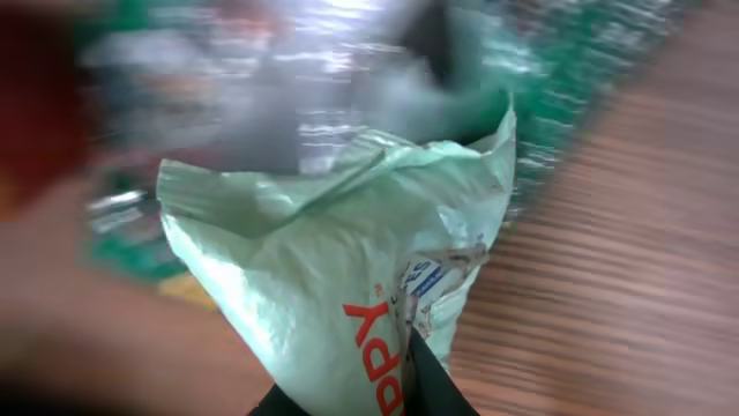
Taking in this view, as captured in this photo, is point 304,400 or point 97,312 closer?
point 304,400

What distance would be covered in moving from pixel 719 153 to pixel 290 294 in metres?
0.123

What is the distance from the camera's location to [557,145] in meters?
0.110

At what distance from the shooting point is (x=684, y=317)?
0.449ft

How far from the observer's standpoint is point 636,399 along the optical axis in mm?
166

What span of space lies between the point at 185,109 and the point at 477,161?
0.097m

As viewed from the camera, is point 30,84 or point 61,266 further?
point 61,266

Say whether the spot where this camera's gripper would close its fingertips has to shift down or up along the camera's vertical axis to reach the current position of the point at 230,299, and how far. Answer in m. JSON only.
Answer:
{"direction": "up", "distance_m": 0.020}

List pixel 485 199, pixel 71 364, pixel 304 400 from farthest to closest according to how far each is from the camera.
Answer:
pixel 71 364
pixel 485 199
pixel 304 400

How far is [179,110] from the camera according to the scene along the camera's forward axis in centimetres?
12.7

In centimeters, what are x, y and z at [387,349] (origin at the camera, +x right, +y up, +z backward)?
(0.4, -2.5, -6.6)

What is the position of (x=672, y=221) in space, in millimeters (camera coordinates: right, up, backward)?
(97, -4, -117)

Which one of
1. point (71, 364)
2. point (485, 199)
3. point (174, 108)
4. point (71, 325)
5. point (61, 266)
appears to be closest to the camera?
point (485, 199)

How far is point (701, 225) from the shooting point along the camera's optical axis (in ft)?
0.381

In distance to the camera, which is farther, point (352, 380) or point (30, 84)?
point (30, 84)

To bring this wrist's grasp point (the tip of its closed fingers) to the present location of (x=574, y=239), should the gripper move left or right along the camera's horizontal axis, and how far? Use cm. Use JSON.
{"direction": "right", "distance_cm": 7.2}

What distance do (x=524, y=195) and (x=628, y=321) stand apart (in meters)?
0.072

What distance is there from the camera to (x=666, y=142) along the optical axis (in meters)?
0.105

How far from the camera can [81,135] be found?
0.464 feet

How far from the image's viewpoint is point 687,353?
0.146 metres

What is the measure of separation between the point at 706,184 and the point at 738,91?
2.7cm

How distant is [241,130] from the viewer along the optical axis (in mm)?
126

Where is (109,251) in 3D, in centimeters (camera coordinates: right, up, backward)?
(-12.6, -2.2, -18.2)

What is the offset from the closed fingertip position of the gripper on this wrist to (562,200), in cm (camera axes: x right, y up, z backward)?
(6.4, 3.7, -2.6)

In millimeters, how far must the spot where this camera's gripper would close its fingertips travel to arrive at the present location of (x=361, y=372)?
32

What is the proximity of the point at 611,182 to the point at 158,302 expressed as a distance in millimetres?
212

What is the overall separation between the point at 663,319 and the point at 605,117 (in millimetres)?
88
